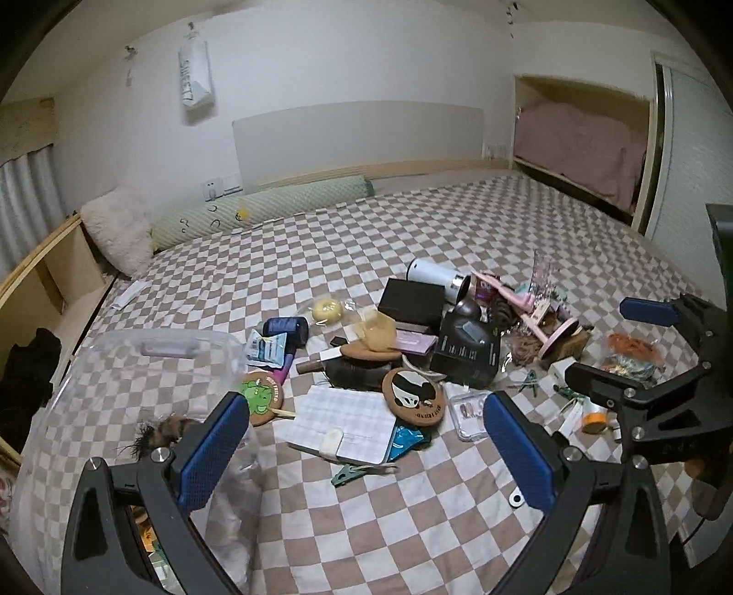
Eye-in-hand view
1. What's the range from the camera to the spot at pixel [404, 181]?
114 centimeters, roughly.
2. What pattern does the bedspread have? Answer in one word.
Checkered
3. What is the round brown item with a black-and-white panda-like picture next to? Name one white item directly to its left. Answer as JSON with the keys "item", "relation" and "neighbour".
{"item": "round brown item with panda-like picture", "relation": "next to", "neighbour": "white notebook"}
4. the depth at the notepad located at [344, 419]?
Approximately 36 centimeters.
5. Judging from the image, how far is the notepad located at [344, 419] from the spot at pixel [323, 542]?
Estimated: 17 centimeters.
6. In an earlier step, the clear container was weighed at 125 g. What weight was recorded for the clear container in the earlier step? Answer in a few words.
125 g
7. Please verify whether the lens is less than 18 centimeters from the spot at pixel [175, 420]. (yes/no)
no
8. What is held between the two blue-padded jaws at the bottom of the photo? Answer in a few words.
Nothing, the jaws are open
